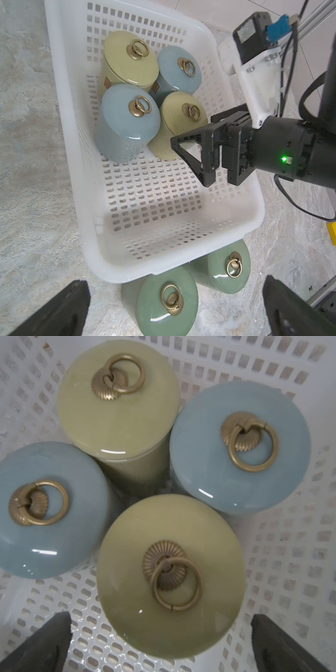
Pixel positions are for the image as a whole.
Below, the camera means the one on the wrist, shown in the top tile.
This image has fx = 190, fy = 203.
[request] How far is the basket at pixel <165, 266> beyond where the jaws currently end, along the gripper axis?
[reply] 8.1 cm
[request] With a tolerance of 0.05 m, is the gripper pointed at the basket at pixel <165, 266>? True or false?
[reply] false
